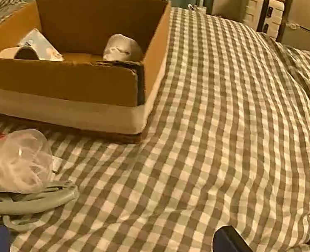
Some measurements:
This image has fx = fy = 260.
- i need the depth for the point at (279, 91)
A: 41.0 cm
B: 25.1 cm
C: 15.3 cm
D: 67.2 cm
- A: 41.0 cm
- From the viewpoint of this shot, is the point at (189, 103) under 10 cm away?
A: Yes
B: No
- B: No
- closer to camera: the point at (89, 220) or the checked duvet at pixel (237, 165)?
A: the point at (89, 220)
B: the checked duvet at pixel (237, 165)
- A: the point at (89, 220)
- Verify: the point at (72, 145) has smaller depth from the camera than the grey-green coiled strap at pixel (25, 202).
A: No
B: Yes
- A: No
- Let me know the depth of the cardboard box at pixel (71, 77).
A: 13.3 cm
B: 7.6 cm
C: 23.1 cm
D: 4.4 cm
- C: 23.1 cm
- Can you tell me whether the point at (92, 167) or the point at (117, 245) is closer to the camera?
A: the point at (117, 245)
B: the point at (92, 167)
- A: the point at (117, 245)
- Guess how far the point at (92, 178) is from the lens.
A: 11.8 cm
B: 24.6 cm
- B: 24.6 cm
